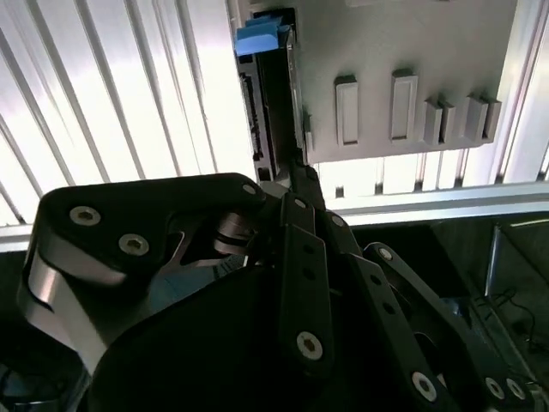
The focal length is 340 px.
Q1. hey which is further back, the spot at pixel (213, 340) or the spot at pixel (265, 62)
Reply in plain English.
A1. My answer is the spot at pixel (265, 62).

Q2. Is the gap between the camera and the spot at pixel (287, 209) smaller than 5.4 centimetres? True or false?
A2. false

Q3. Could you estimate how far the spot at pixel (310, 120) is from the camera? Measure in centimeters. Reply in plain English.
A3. It's roughly 30.1 centimetres from the lens.

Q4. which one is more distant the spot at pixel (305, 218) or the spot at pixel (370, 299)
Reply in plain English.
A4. Farther: the spot at pixel (305, 218)

